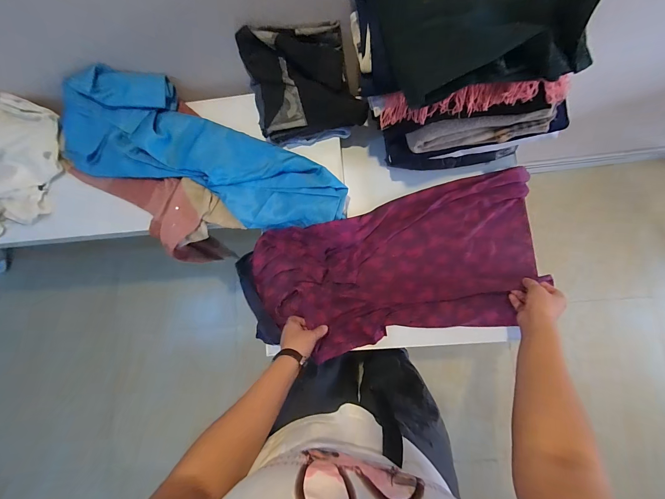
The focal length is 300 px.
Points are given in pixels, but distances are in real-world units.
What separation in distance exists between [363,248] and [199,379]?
1.575 metres

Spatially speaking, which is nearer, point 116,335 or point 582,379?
point 582,379

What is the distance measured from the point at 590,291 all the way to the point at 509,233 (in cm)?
104.9

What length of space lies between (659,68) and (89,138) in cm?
204.9

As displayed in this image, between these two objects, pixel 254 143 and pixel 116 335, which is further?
pixel 116 335

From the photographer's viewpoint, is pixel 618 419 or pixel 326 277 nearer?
pixel 326 277

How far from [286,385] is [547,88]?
2.038ft

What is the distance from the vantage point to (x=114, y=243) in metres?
1.534

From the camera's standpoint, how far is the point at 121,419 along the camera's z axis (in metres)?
1.577

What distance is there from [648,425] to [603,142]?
1298 mm

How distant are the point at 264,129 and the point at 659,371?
1.906 meters

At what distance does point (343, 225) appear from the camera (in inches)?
25.76

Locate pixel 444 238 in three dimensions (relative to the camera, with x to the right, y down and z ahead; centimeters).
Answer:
(24.8, -2.5, 66.5)

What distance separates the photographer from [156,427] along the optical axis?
1.633 meters

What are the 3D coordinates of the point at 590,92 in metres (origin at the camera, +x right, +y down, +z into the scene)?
(1.271, -0.773, 1.475)

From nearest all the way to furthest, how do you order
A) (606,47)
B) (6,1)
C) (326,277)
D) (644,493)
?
(326,277), (6,1), (644,493), (606,47)

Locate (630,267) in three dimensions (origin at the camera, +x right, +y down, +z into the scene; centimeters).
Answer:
(131.2, 8.0, 131.9)

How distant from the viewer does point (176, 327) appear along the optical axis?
1.733m

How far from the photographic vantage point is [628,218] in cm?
131.1

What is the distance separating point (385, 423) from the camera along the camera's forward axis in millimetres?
461

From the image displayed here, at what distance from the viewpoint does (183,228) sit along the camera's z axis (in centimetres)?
66.3

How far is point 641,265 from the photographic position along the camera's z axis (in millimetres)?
1307

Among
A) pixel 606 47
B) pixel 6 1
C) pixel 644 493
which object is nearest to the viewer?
pixel 6 1
